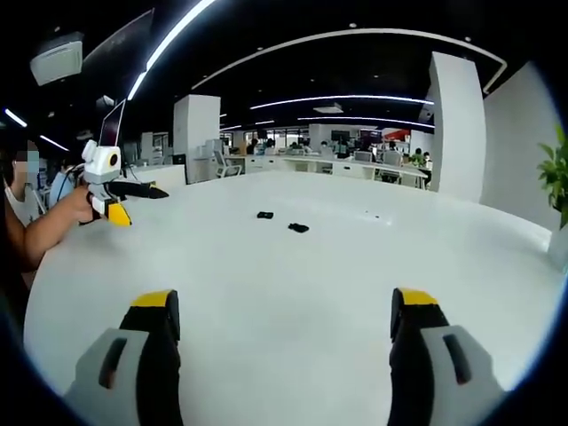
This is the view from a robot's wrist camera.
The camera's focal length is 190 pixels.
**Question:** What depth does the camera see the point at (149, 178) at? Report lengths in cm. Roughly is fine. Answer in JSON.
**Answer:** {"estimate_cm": 162}

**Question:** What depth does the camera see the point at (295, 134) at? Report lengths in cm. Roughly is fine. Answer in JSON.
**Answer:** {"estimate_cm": 497}

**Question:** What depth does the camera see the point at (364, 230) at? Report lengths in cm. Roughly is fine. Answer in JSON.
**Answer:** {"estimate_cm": 29}

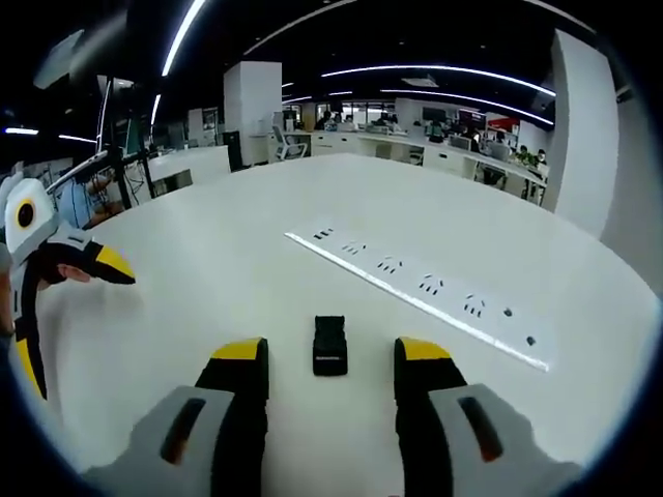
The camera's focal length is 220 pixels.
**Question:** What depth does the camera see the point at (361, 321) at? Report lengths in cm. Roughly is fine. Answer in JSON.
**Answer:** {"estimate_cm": 14}

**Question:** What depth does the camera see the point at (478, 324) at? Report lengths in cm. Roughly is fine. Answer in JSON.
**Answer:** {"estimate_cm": 13}

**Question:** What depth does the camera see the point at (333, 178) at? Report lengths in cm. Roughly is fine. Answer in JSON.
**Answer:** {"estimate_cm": 47}

